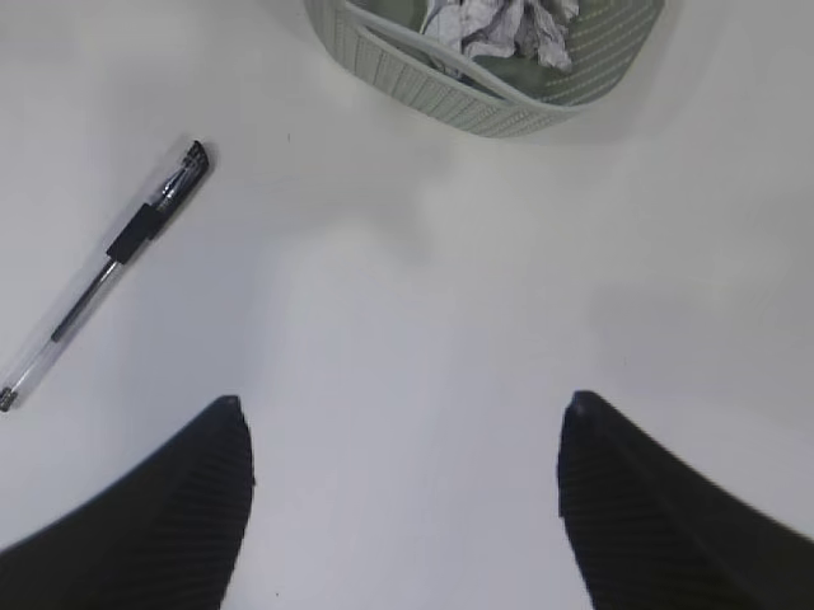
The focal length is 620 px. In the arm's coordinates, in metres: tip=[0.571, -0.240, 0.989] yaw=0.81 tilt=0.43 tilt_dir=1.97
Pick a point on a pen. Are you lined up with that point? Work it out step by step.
Pen: pixel (110, 267)
Spot straight below the gripper: (325, 317)
Offset right in the image ~ -0.101 m
Offset up in the image ~ 0.026 m
Image right, in the arm's axes = (cos(yaw), sin(yaw)) = (cos(0.81), sin(0.81)) = (0.689, 0.724)
Image up, in the arm's axes = (-sin(yaw), cos(yaw)) = (-0.724, 0.689)
Move = offset right * image right + offset up * image up = -0.101 * (0.689, 0.724) + 0.026 * (-0.724, 0.689) = (-0.088, -0.055) m
Goal = tip + move = (0.571, -0.240) + (-0.088, -0.055) = (0.483, -0.295) m
Length of the move = sqrt((-0.088)**2 + (-0.055)**2) = 0.104 m
Lined up (within 0.02 m)? 0.104 >= 0.02, so no
